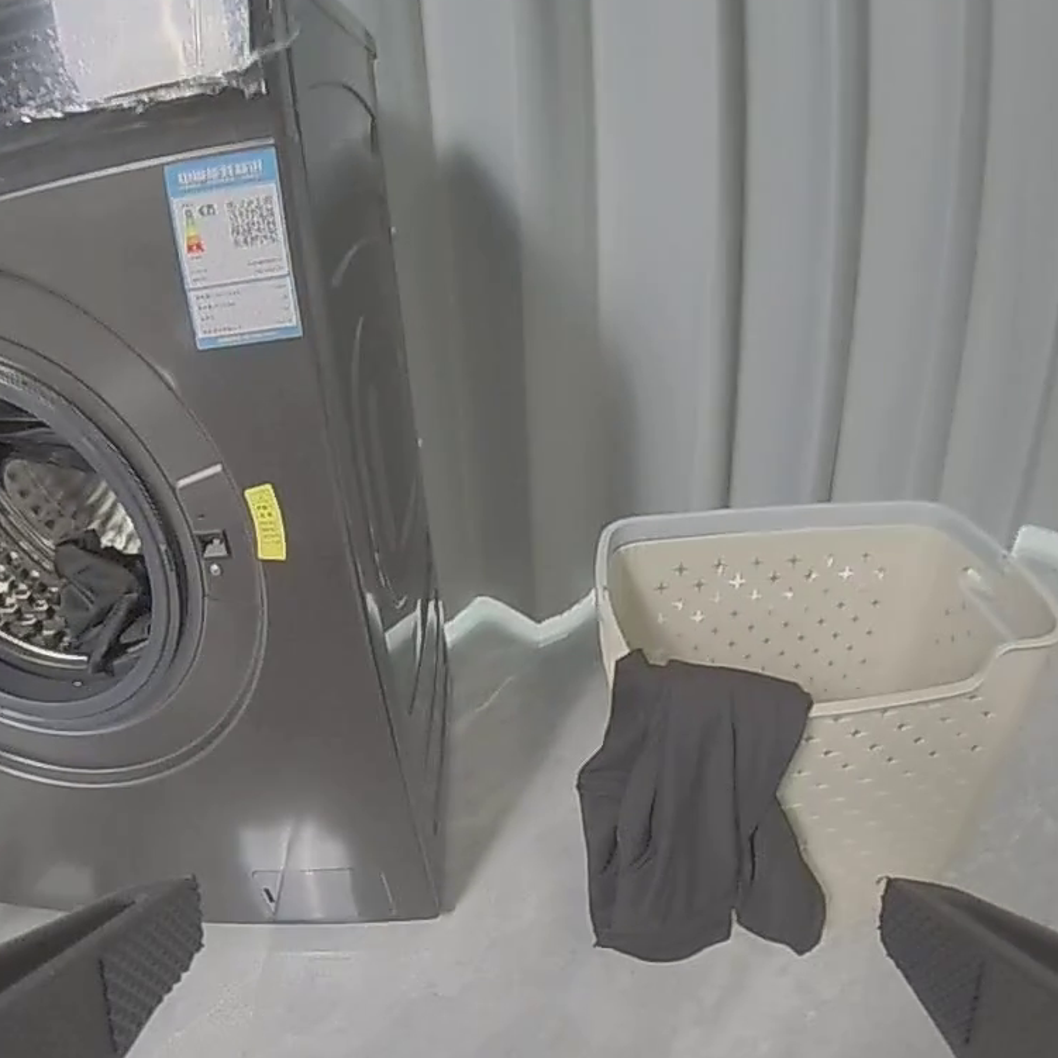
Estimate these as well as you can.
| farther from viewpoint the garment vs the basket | the basket |
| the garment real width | 6.2 inches |
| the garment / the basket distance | 15.5 inches |
